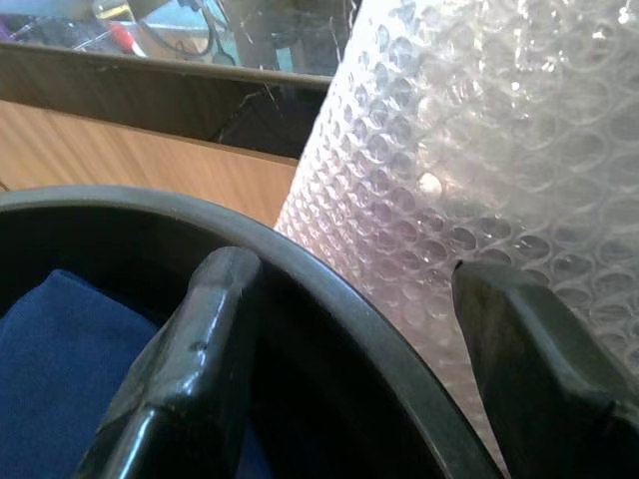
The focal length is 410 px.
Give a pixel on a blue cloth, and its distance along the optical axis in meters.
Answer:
(60, 359), 0.118 meters

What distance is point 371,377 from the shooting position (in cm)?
8.9

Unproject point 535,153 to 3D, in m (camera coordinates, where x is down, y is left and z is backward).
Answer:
(-0.020, -0.049, -0.093)

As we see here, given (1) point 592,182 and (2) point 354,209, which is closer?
(1) point 592,182

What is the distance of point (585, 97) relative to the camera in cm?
8.5

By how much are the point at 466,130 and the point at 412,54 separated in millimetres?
24

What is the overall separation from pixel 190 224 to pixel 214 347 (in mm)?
61

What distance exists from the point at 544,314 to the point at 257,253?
69 millimetres

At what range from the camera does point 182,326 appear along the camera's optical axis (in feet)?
0.219

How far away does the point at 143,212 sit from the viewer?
0.395 feet

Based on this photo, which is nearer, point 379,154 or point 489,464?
point 489,464

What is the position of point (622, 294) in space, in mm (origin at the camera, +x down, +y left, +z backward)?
(15, -79, -107)

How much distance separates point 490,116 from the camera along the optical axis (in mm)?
95

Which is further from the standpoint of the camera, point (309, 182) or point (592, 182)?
point (309, 182)

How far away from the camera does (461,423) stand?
0.254 feet

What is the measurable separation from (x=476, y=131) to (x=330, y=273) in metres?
0.050

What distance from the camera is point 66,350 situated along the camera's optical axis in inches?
4.75

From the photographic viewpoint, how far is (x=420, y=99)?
10.5 centimetres
